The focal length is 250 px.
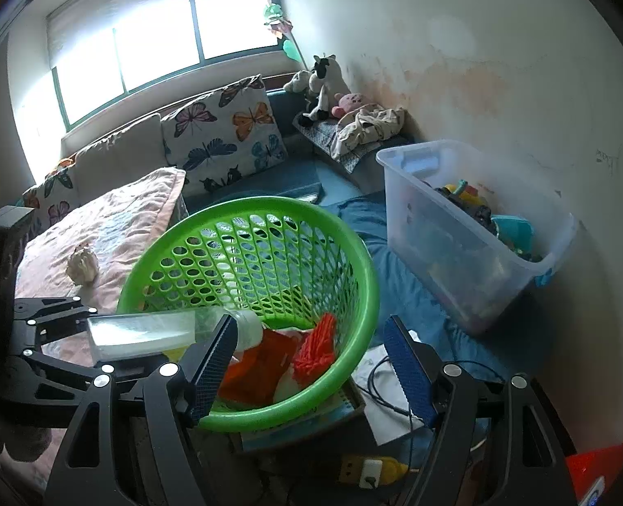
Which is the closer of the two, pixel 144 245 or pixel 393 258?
pixel 144 245

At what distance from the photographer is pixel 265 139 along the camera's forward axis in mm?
1124

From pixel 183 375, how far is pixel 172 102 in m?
2.053

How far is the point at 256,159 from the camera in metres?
1.130

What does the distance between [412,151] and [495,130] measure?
0.249 meters

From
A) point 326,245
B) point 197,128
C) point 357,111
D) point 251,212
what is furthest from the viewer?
point 197,128

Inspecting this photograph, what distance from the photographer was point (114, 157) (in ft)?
2.901

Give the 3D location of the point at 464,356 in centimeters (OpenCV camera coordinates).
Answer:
(30.5, 20.5, 40.2)

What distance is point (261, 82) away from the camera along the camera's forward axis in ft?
3.362

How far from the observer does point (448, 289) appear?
463 mm

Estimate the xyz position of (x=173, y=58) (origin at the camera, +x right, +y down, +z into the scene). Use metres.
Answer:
(-1.098, -1.560, 1.317)

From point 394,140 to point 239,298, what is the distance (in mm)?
743

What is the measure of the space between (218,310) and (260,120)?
112.2cm

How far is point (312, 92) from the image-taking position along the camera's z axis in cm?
108.1

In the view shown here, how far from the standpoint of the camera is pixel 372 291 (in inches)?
8.05

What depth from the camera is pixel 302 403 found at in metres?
0.143

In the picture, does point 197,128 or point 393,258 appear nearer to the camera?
point 393,258
